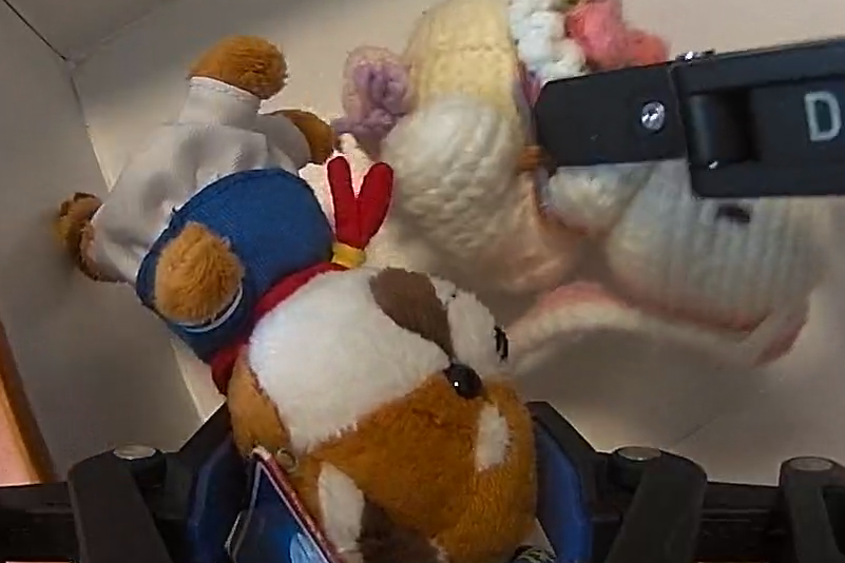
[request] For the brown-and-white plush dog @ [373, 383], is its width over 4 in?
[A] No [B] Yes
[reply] [A] No
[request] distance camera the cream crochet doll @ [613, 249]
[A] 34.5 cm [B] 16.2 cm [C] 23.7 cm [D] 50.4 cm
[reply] [B] 16.2 cm
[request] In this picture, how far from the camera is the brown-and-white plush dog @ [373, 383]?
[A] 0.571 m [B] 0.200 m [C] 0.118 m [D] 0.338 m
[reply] [C] 0.118 m
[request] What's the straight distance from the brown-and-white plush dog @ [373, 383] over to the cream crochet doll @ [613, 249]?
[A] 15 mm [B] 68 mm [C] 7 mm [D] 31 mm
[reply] [B] 68 mm
